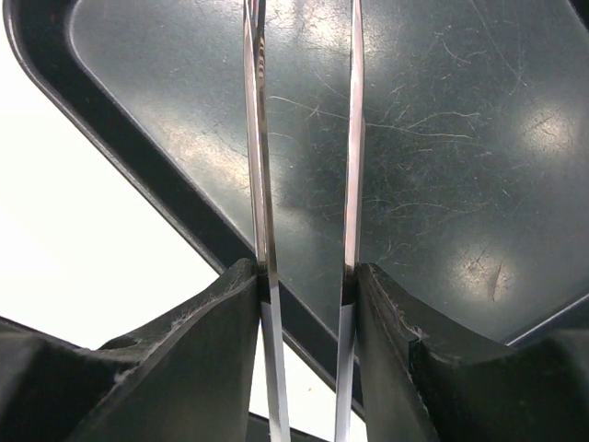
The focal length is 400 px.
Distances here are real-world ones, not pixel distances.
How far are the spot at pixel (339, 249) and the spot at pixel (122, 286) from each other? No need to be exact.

14 cm

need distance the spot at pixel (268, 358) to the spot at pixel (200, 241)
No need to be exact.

10 cm

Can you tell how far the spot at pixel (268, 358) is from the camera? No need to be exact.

14 cm

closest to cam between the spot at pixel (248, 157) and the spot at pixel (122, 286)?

the spot at pixel (248, 157)

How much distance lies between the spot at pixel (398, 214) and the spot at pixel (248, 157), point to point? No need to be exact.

9 cm

